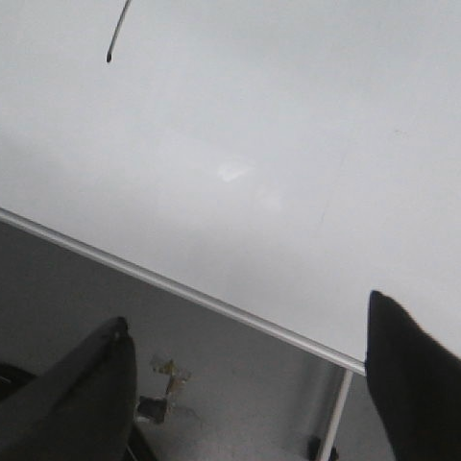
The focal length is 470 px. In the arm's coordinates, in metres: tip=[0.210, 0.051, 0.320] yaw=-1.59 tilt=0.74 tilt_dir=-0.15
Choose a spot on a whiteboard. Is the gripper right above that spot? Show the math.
Whiteboard: at (274, 158)
Going straight down, the gripper lands at: (200, 401)
Offset right in the image ≈ 0.045 m
Offset up in the image ≈ 0.173 m
Image right, in the arm's axes = (cos(yaw), sin(yaw)) = (cos(-1.59), sin(-1.59)) = (-0.019, -1.000)
Image up, in the arm's axes = (-sin(yaw), cos(yaw)) = (1.000, -0.019)
Move = offset right · image right + offset up · image up = 0.045 · (-0.019, -1.000) + 0.173 · (1.000, -0.019) = (0.172, -0.048) m
Goal = tip + move = (0.210, 0.051) + (0.172, -0.048) = (0.382, 0.003) m
Length of the move = √(0.172² + (-0.048)²) = 0.179 m
Lined up (within 0.02 m)? 0.179 ≥ 0.02, so no
